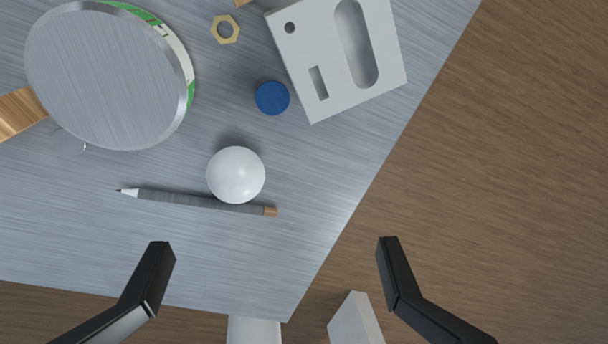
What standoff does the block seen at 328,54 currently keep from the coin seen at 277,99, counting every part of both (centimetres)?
0.5 cm.
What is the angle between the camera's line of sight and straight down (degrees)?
30°.
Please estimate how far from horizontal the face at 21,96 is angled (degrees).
90°.
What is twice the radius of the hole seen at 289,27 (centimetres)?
0.6 cm.
